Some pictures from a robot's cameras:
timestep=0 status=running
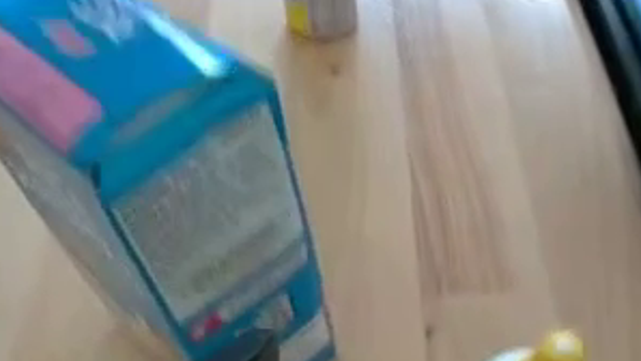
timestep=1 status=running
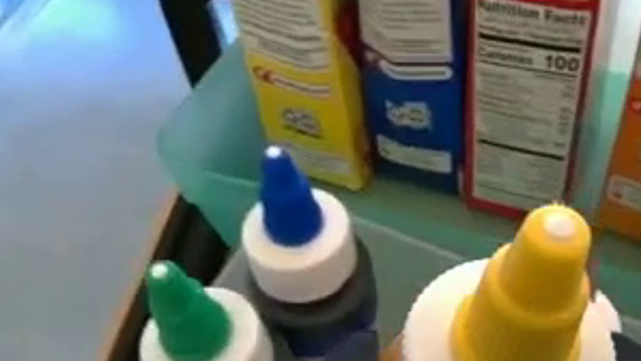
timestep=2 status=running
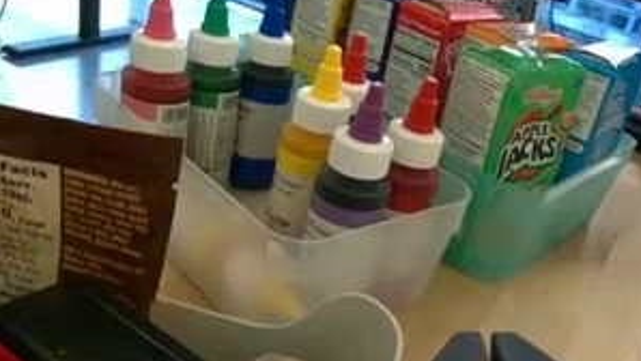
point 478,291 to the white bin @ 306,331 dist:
190 millimeters
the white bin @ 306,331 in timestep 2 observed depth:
233 millimeters
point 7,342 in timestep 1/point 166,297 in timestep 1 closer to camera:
point 166,297 in timestep 1
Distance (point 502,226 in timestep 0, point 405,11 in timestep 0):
146 millimeters
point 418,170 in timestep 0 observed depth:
287 millimeters
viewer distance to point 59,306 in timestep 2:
194 millimeters
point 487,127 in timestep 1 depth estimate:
252 millimeters
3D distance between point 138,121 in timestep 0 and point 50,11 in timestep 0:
40 millimeters
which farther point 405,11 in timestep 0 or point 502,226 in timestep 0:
point 405,11 in timestep 0
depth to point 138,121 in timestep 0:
130 millimeters
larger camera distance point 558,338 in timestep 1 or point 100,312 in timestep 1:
point 100,312 in timestep 1
